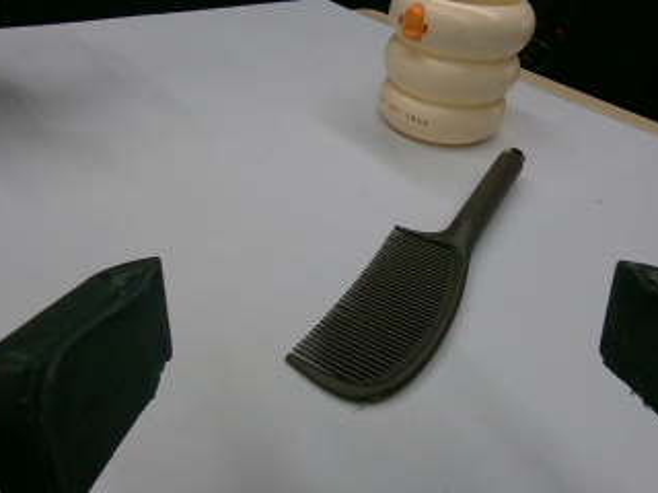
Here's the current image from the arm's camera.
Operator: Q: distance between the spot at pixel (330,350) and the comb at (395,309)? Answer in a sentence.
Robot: The spot at pixel (330,350) and the comb at (395,309) sit about 3.8 cm from each other.
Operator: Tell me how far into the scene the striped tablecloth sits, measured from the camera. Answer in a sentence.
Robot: I can't see the striped tablecloth here.
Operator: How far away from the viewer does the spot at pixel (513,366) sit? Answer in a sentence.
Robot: The depth of the spot at pixel (513,366) is 19.5 cm.
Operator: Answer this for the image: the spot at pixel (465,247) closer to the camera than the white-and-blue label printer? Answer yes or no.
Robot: I can't see the white-and-blue label printer here.
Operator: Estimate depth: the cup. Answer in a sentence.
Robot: From the lens, the cup is about 29.9 cm away.
